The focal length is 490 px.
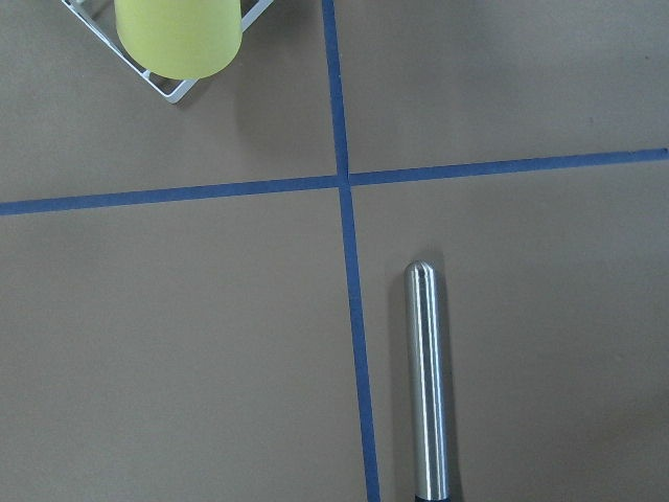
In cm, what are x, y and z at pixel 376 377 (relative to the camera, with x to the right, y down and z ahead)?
(3.3, 9.6, 38.0)

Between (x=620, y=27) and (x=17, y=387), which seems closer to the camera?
(x=17, y=387)

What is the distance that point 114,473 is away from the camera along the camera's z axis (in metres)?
0.37

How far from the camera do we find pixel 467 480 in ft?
1.24

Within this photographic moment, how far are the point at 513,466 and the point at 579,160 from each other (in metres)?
0.25

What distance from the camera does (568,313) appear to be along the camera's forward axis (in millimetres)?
388

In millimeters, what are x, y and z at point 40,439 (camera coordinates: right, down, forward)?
(-226, 142, 370)

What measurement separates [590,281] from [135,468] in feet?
1.26

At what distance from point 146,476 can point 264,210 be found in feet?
0.73

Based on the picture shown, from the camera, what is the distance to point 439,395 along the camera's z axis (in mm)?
369

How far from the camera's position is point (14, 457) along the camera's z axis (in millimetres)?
369

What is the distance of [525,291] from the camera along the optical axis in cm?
38.7

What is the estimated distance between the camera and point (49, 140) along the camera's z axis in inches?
15.02

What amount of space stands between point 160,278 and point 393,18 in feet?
0.92

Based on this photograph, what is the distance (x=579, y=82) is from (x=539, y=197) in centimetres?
10.1

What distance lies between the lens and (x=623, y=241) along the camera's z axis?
0.39 meters

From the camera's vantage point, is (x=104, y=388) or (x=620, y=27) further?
(x=620, y=27)

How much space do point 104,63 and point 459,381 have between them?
14.86 inches

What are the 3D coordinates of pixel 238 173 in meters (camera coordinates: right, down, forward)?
(-0.076, -0.064, 0.385)

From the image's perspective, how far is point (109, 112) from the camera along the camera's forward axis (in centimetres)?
38.4
